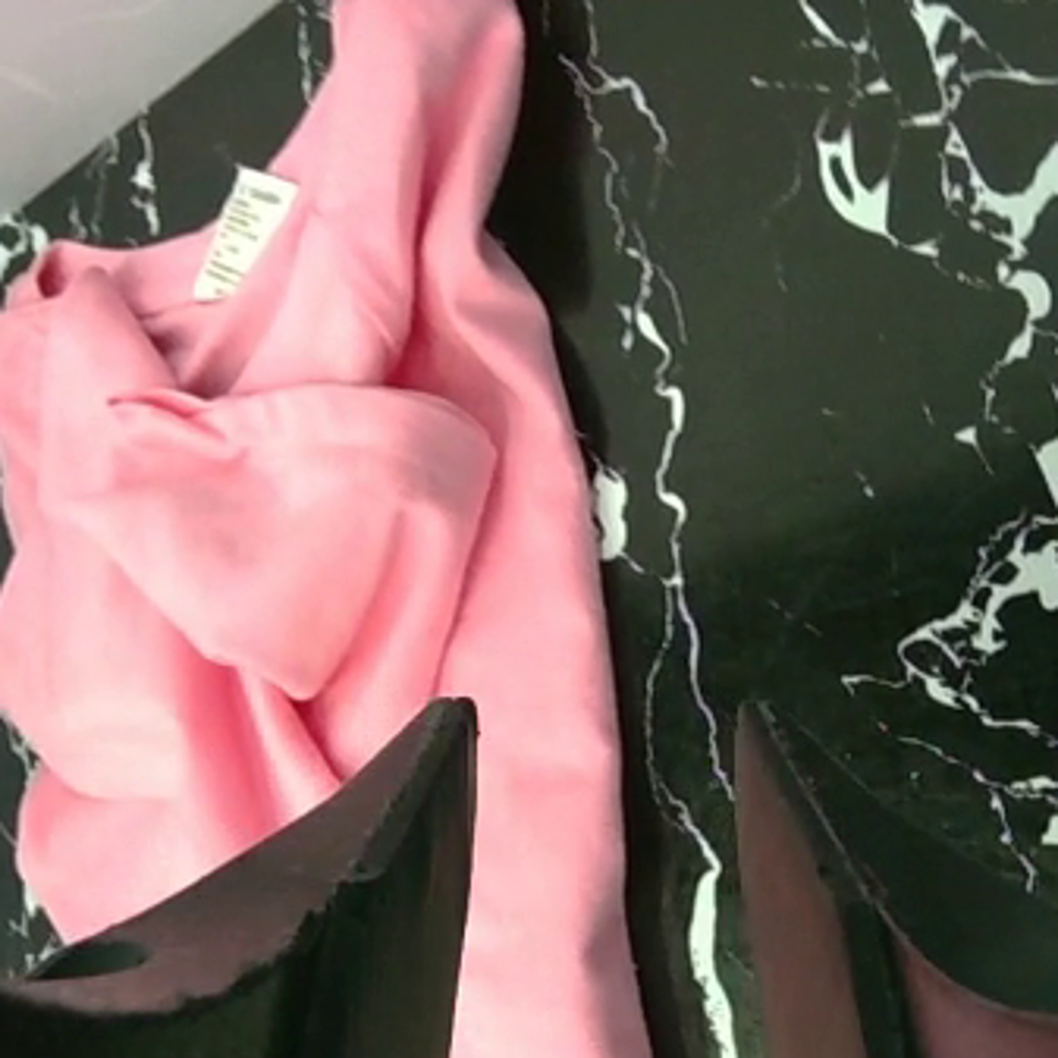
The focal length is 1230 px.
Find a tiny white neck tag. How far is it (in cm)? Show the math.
Location: (259, 205)
Edges: (223, 295), (269, 178)
Size in the image = √((269 - 223)² + (295 - 178)²) = 126 px
Actual size ≈ 3.6 cm
Distance = focal length × actual size / size in the image = 1230 × 3.6 / 126 = 35.1 cm
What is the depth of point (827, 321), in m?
0.252
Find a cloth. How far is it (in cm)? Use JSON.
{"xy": [299, 497], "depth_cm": 28.6}
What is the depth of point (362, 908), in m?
0.086
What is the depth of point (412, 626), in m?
0.291
